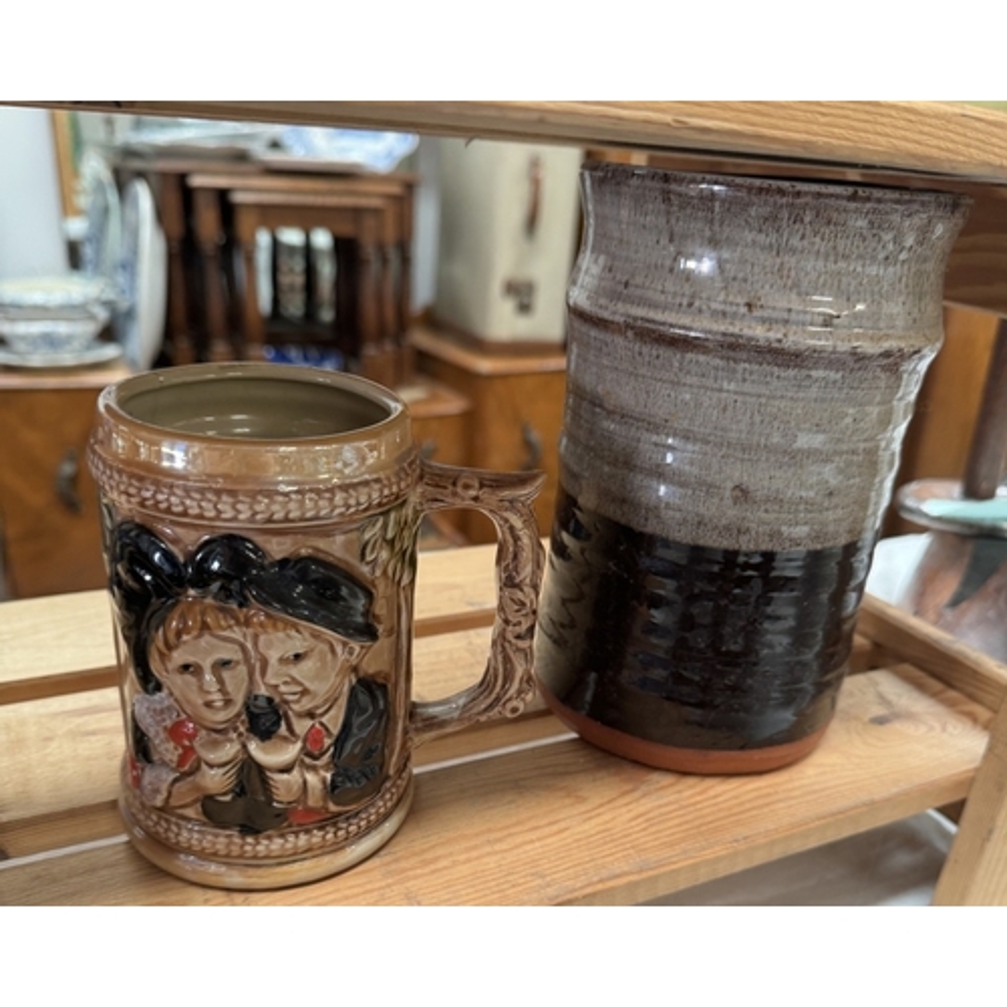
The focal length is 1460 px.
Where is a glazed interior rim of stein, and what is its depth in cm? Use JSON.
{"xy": [254, 423], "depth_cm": 48.1}
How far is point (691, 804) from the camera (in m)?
0.514
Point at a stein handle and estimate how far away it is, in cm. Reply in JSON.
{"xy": [510, 593], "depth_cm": 47.7}
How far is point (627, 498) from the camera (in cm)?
49.8
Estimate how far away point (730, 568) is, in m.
0.490
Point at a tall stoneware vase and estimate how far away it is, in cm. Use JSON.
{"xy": [730, 454], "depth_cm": 47.9}
